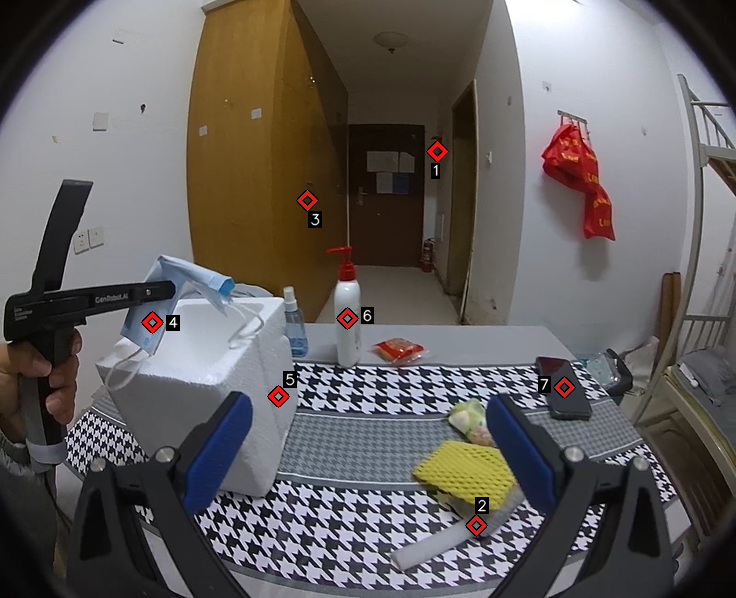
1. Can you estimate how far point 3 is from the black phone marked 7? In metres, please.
1.987 m
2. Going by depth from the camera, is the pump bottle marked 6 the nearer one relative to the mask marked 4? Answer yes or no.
no
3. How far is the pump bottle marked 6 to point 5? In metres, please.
0.180 m
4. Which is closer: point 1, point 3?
point 3
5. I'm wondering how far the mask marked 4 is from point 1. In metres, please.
3.921 m
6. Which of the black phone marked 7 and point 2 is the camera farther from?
the black phone marked 7
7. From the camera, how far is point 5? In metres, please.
0.303 m
